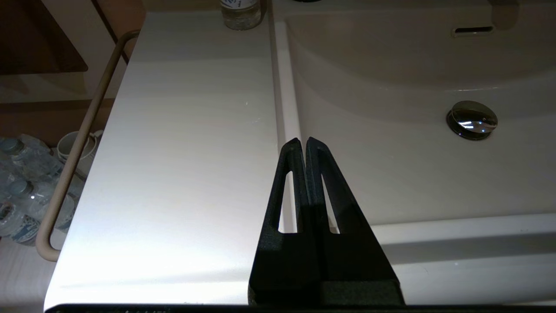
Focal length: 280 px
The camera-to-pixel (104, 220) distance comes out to 27.6 cm.
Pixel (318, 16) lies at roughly 41.1 cm from the camera.
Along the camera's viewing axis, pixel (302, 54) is 43.4 cm out.
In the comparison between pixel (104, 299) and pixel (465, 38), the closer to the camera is pixel (104, 299).
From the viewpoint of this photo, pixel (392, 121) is 44.7 cm away.
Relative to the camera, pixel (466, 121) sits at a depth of 43.8 cm.
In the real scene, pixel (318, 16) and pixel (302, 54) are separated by 5.7 cm, point to point.
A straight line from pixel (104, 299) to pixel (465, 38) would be 58.1 cm long.
